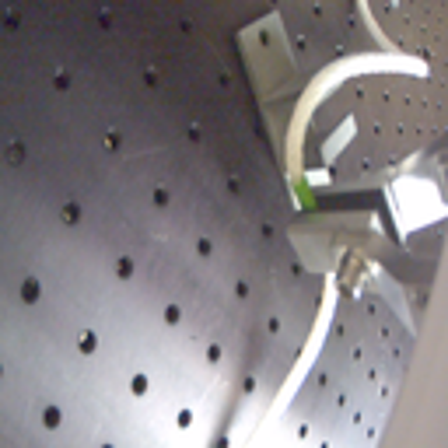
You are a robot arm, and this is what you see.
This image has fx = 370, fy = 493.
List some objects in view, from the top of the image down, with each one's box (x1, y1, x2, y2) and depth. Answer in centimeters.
- white tube: [357, 0, 402, 52], 21.6 cm
- metal bracket: [238, 10, 357, 186], 16.3 cm

